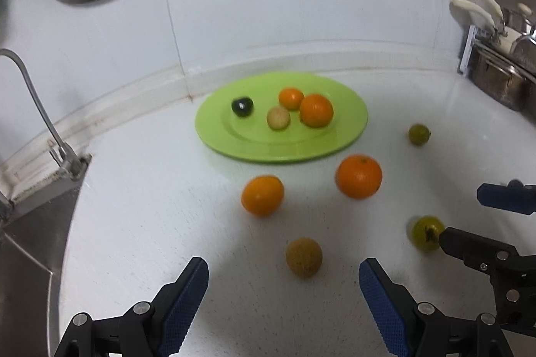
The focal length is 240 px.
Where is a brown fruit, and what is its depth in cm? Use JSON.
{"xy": [304, 257], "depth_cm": 15.4}
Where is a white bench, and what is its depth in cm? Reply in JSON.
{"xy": [286, 322], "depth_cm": 14.5}
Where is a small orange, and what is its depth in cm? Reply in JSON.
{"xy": [291, 98], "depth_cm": 28.3}
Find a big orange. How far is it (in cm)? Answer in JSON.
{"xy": [316, 110], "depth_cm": 24.9}
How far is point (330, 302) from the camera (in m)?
0.152
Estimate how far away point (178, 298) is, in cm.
7.8
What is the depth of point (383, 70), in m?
0.421
